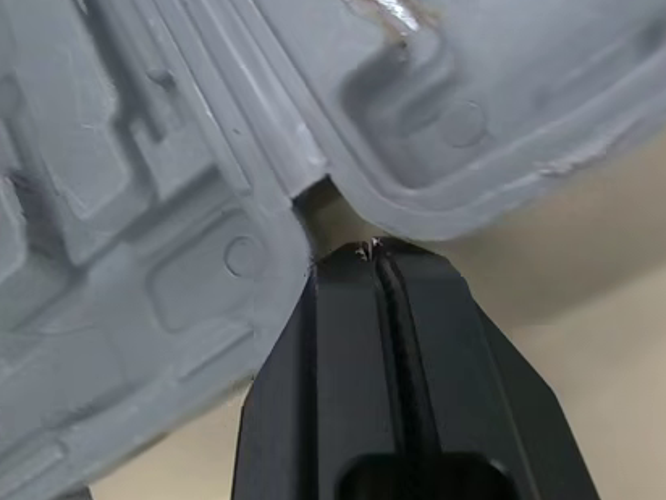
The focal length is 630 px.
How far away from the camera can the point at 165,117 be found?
0.13 m

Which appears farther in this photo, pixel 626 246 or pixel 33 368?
pixel 33 368

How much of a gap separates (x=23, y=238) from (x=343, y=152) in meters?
0.07

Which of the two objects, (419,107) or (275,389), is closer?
(275,389)

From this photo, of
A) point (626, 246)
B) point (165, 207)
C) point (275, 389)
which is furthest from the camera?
point (165, 207)

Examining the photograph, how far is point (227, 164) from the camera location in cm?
10.3

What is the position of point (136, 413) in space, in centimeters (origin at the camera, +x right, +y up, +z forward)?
(-3.3, -2.7, 10.6)

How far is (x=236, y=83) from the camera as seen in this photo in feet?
0.34

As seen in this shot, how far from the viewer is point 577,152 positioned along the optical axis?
8.3 centimetres

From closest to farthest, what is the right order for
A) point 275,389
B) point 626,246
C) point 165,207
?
point 275,389, point 626,246, point 165,207

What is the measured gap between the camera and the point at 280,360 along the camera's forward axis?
0.231 feet

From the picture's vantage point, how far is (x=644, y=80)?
0.268 ft

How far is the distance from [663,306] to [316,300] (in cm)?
6.1

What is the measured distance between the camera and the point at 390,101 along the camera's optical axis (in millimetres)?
107

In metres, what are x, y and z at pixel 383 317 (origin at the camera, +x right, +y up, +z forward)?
(0.006, -0.008, 0.075)

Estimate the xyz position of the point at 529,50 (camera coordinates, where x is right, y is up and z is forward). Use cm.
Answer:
(3.3, 3.4, 10.6)

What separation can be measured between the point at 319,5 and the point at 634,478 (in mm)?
90

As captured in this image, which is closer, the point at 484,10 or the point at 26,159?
the point at 484,10

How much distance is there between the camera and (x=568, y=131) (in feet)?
0.28

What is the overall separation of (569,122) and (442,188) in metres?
0.02

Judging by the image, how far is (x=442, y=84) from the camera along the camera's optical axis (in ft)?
0.36

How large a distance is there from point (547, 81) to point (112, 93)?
0.08m

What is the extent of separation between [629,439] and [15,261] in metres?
0.12
